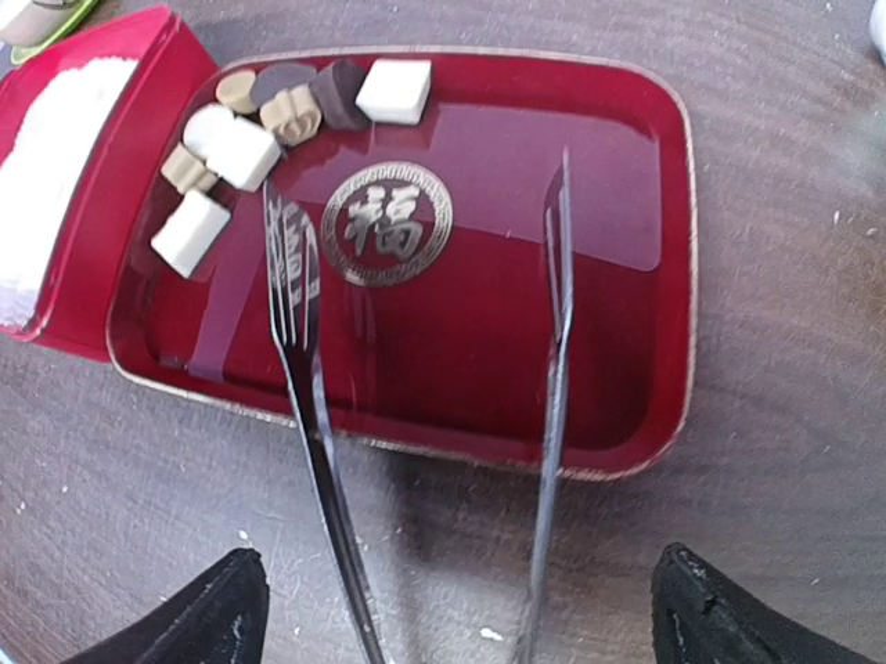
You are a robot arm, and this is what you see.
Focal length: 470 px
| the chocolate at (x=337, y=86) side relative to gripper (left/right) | Left. |
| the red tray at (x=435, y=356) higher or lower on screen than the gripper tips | Higher. |
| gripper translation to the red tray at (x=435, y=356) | 0 inches left, 0 inches up and 4 inches forward. |
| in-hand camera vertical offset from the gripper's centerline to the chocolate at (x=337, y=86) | 4 inches up. |
